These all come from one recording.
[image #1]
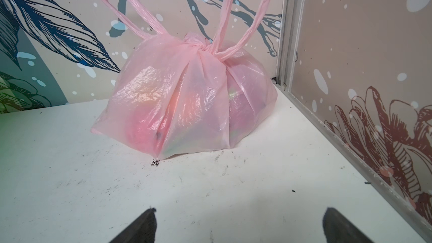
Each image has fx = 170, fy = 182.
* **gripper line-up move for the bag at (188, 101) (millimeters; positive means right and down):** [-69, -3]
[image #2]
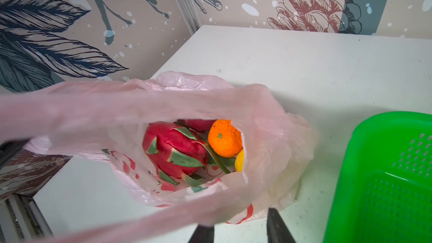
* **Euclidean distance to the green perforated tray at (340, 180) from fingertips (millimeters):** 141
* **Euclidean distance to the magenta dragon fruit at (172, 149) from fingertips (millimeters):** 212
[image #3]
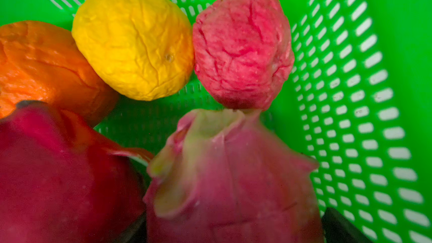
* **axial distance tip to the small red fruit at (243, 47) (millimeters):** 31
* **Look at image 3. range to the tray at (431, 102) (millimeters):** 55
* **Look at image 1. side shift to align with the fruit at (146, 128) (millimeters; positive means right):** -127
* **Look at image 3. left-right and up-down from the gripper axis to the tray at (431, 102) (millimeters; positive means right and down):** [+63, -67]
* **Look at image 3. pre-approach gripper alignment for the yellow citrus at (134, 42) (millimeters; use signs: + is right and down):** [-55, -81]
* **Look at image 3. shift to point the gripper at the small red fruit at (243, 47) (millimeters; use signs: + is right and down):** [+2, -79]
